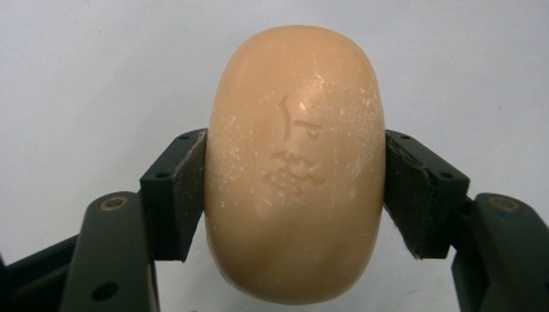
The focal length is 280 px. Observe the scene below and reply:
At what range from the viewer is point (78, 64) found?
0.560ft

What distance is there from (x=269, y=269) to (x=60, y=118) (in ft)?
0.535

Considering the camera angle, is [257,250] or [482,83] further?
[482,83]

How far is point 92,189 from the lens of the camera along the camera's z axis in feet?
0.537

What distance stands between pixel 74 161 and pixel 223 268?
13.2cm

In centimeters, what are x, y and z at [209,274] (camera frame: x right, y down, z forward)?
(-3.7, 6.7, 15.8)

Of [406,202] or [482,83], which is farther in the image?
[482,83]

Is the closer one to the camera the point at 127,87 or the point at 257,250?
the point at 257,250

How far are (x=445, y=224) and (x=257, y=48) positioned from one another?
7.6cm

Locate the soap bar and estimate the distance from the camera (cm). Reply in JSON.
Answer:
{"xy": [295, 161], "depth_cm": 7.8}

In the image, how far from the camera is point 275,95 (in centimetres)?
8.3

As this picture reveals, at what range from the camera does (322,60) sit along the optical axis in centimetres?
8.7

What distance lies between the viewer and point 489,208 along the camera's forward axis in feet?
0.225

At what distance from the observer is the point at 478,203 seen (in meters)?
0.070

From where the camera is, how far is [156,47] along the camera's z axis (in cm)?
17.1

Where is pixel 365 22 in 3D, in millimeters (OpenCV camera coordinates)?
(56, -82, 172)

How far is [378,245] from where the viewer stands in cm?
16.1

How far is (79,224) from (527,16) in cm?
29.4
